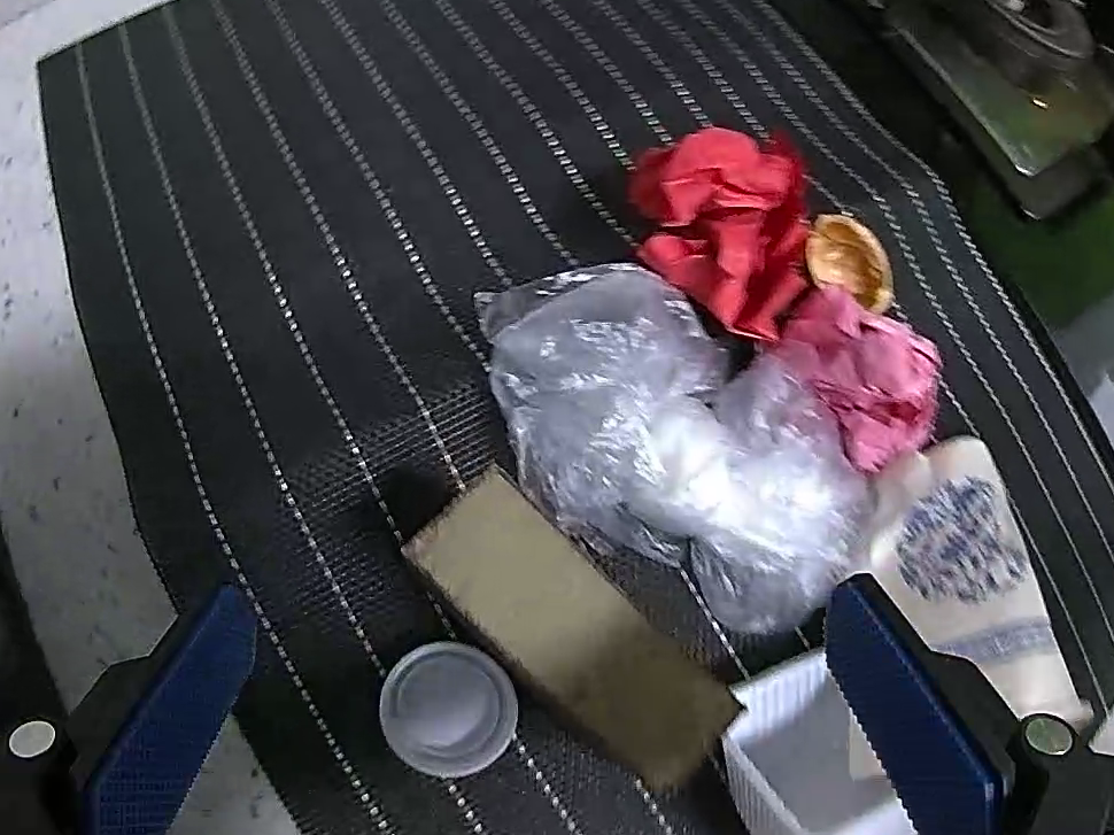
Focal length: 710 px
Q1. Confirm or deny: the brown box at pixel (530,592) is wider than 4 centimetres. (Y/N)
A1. N

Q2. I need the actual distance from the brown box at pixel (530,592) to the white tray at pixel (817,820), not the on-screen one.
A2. About 8.0 centimetres apart.

